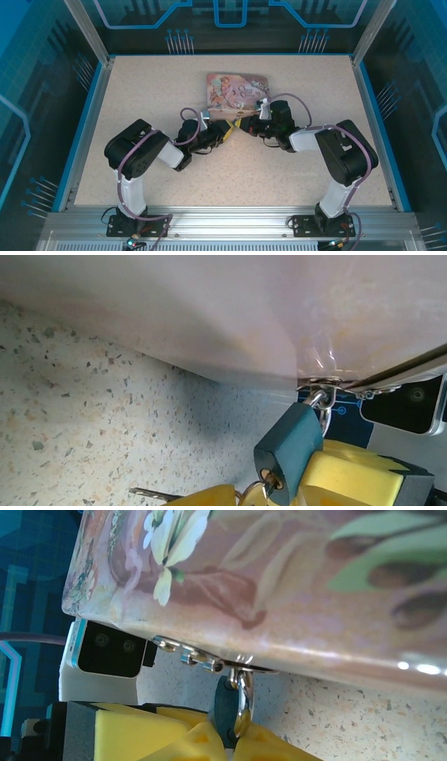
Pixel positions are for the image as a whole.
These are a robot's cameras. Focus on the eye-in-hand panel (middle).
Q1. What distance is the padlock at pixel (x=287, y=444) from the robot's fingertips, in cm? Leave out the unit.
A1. 1.7

